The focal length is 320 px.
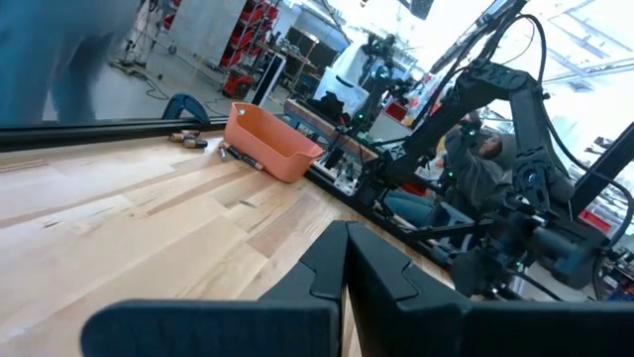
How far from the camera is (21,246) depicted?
248 millimetres

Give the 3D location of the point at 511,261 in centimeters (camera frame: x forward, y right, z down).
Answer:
(45.3, 27.4, 11.3)

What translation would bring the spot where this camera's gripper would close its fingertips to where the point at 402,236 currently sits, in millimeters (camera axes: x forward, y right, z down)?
(643, 186, 109)

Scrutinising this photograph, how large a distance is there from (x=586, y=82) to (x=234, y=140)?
5.03 metres

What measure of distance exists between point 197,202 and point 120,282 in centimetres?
17.1

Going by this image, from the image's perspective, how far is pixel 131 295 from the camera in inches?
10.38

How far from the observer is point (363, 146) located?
1813 millimetres

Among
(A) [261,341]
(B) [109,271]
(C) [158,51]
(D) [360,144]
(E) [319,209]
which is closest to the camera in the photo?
(A) [261,341]

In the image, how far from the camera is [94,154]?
1.302ft

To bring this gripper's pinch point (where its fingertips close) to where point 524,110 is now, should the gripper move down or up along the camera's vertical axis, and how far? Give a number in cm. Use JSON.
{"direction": "up", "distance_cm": 13.3}

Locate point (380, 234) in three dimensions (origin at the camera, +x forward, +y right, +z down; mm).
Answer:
(718, 138, 118)

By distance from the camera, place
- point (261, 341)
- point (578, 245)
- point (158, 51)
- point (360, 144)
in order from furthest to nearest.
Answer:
point (158, 51) → point (360, 144) → point (578, 245) → point (261, 341)

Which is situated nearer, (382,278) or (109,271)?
(382,278)

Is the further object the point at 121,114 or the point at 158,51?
the point at 158,51

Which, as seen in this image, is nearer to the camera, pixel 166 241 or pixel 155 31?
pixel 166 241

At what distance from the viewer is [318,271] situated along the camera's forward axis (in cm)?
6.9

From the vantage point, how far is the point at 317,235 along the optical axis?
54.3 centimetres

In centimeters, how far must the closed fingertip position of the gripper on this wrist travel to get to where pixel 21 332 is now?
23.2

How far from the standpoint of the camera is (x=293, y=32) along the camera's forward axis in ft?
13.93

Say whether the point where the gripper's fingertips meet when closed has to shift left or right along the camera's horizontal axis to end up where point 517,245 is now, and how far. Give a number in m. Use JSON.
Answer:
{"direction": "right", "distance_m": 0.272}

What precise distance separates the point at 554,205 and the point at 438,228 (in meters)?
0.31

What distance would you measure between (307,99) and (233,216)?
1.65 metres

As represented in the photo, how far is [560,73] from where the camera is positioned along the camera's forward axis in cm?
408.0

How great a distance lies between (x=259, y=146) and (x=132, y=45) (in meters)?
3.98

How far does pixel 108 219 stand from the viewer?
0.32m

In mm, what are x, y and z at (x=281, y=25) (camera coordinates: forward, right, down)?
(4250, -494, -2078)

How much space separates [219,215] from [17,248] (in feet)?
0.70
